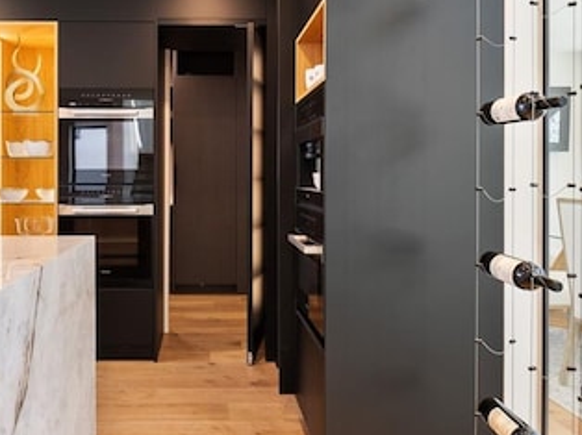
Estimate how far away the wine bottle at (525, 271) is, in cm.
162.0
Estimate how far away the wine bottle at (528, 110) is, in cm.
159.7
